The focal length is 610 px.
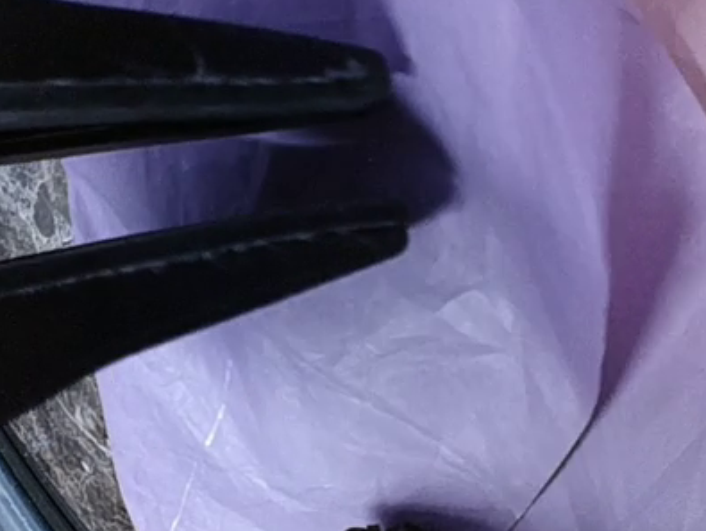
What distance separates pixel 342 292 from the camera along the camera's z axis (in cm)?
9.0

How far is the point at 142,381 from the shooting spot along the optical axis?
13.1cm

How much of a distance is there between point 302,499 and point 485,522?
0.125 ft

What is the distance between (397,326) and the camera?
0.278ft

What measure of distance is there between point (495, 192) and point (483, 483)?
0.133 ft

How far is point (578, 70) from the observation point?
0.06 metres

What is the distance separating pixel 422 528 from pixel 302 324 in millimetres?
38

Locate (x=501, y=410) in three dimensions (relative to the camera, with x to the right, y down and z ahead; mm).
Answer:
(19, 19, 76)

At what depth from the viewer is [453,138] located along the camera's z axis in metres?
0.07

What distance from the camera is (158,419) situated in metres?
0.13

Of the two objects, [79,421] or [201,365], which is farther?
[79,421]

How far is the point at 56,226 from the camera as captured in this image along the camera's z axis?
161mm

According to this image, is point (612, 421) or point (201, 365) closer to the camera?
point (612, 421)

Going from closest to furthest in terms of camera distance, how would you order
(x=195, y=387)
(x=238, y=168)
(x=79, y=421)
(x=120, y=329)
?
(x=120, y=329) < (x=238, y=168) < (x=195, y=387) < (x=79, y=421)

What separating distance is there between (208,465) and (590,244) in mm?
93

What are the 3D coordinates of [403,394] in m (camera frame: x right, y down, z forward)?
(0.007, 0.018, 0.086)

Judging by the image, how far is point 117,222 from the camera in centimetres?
12.3

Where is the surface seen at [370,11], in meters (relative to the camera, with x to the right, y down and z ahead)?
(0.002, -0.033, 0.076)

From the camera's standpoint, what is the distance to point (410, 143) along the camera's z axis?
0.08 meters

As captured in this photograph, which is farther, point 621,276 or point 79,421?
point 79,421

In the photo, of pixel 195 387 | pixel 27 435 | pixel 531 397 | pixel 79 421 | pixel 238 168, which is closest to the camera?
pixel 531 397

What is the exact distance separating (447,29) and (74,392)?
0.17 meters

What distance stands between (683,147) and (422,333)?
0.137ft
